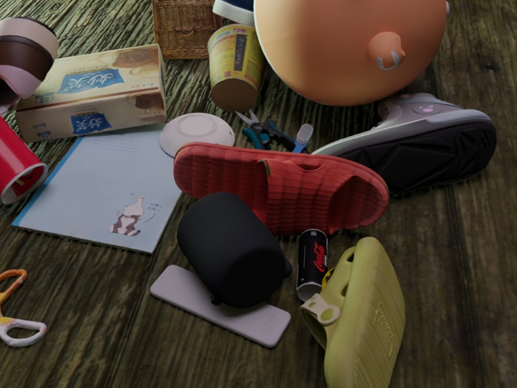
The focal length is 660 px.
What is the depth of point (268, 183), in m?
0.71
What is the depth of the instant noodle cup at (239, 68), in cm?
99.8
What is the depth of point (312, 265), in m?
0.69
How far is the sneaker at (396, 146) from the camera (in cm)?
84.9
